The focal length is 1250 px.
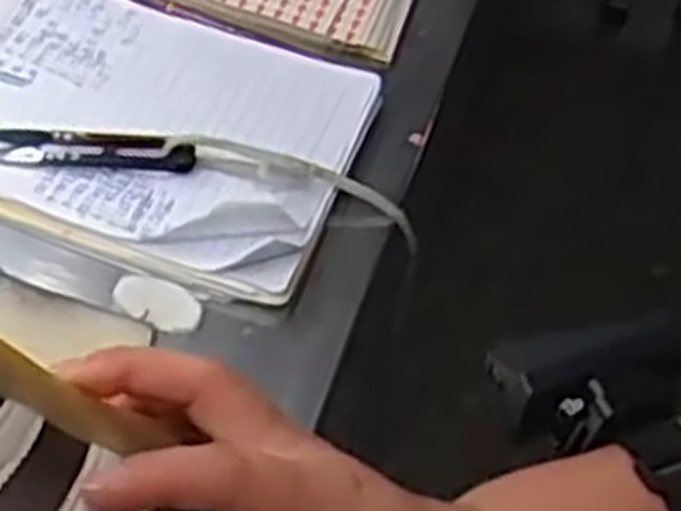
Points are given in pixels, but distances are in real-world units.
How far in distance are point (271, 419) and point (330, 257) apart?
0.690 ft

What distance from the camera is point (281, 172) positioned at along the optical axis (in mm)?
574

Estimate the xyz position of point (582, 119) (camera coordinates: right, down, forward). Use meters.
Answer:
(0.306, -0.172, 1.590)

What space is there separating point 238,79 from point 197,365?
30.5cm

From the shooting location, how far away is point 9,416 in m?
0.31

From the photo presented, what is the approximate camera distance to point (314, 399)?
546mm

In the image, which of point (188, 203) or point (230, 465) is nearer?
point (230, 465)

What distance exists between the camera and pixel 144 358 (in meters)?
0.36

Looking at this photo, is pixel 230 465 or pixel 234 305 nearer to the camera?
pixel 230 465

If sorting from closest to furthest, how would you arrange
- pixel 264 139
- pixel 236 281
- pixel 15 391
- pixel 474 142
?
pixel 15 391 → pixel 236 281 → pixel 264 139 → pixel 474 142

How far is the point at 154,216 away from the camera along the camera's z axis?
561 millimetres

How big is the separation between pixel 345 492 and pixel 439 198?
1.11m

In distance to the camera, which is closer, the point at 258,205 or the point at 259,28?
the point at 258,205

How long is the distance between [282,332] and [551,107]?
1.08 meters

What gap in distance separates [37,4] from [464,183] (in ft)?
2.95

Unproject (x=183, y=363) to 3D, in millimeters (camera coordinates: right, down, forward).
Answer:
(-46, 32, 367)

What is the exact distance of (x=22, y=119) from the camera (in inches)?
23.17

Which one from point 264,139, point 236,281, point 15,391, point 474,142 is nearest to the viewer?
point 15,391

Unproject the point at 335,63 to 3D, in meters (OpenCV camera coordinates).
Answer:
(-0.003, -0.099, 0.641)

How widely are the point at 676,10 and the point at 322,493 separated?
1.44 meters

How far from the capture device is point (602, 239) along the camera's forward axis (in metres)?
1.55

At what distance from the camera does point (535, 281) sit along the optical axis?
1495mm

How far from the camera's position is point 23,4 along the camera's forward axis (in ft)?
2.08
